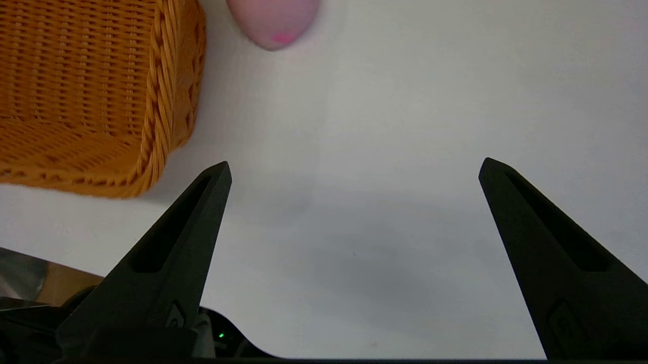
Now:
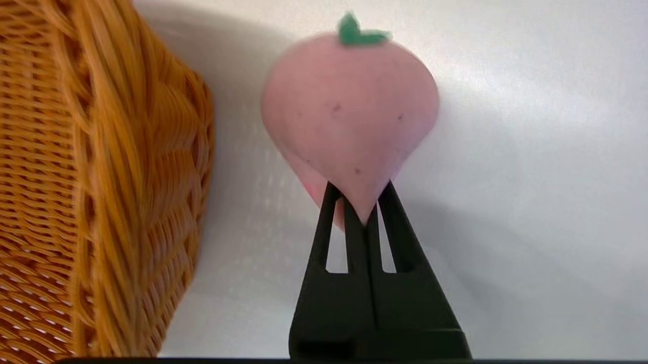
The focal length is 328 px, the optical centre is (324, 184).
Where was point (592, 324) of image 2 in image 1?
[424, 120]
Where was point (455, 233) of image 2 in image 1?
[340, 79]
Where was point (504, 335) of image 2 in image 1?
[379, 140]
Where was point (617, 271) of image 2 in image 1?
[429, 83]
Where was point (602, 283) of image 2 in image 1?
[423, 93]
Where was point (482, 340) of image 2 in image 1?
[367, 147]
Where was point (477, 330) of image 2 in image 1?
[363, 140]
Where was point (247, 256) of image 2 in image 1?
[213, 122]
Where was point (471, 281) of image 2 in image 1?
[354, 108]
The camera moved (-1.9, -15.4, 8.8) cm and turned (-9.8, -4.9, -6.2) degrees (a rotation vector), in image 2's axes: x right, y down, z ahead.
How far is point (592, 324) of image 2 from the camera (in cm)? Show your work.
Same point in image 1: (424, 120)
Lens distortion: small
Corrected for the turn = (424, 120) rotated by (9.8, 4.9, 6.2) degrees = (471, 70)
Disparity in y = 70 - 324 = -254 px
Pixels from centre = 70 - 184 = -114 px
Depth = (focal length · move down - pixels from centre · move ahead) / disparity = (328 · (-15.4) - (-114) · 8.8) / (-254) = (-5051.2 - (-1003.2)) / (-254) = -4048 / (-254) = 15.9 cm
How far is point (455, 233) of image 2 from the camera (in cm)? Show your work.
Same point in image 1: (340, 79)
Lens distortion: small
Corrected for the turn = (340, 79) rotated by (9.8, 4.9, 6.2) degrees = (386, 16)
Disparity in y = 16 - 233 = -217 px
Pixels from centre = 16 - 184 = -168 px
Depth = (focal length · move down - pixels from centre · move ahead) / disparity = (328 · (-15.4) - (-168) · 8.8) / (-217) = (-5051.2 - (-1478.4)) / (-217) = -3572.8 / (-217) = 16.5 cm
